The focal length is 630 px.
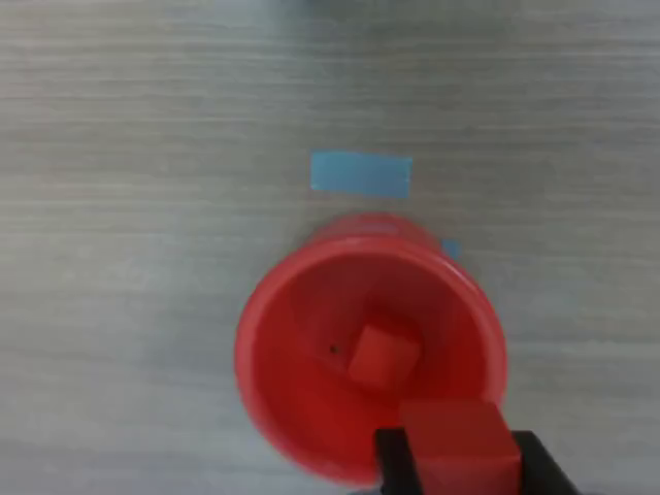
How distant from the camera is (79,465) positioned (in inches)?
12.96

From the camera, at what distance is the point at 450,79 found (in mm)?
264

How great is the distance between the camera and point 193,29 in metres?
0.267

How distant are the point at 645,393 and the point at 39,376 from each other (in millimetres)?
290

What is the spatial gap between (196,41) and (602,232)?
0.192m

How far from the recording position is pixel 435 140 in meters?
0.271

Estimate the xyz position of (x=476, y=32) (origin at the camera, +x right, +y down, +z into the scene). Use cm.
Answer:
(6.0, -8.8, 25.8)

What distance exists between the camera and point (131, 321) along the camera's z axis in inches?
12.01

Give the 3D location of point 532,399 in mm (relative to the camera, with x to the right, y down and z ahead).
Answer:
(96, 71, 298)

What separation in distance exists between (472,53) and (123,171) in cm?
16.0

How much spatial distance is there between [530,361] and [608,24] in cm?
14.8

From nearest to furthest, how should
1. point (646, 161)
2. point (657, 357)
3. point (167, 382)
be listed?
point (646, 161) < point (657, 357) < point (167, 382)

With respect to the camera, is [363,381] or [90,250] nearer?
[363,381]

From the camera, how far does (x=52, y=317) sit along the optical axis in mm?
308

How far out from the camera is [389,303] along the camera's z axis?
11.18 inches

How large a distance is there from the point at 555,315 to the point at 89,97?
228mm

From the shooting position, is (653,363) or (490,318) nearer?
(490,318)

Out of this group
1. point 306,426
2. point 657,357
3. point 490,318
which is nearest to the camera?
point 490,318

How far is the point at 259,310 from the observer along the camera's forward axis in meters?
0.215

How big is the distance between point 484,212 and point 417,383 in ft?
0.261

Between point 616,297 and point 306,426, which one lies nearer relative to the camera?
point 306,426

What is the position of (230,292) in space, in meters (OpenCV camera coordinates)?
(-0.046, 0.020, 0.297)

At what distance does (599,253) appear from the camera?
10.93 inches
